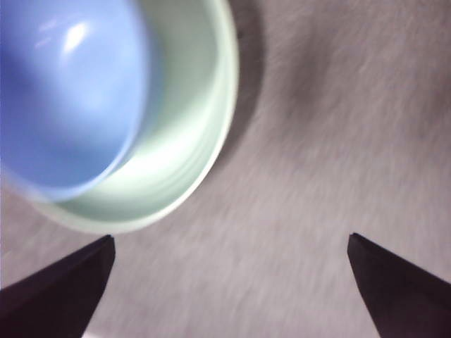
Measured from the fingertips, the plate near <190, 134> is 11.4 cm away.
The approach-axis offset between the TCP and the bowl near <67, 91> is 13.9 cm.
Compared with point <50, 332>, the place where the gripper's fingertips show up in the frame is higher.
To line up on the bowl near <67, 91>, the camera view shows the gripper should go up.
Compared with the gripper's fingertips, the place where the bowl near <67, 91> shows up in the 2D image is higher.
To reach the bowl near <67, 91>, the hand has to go left.
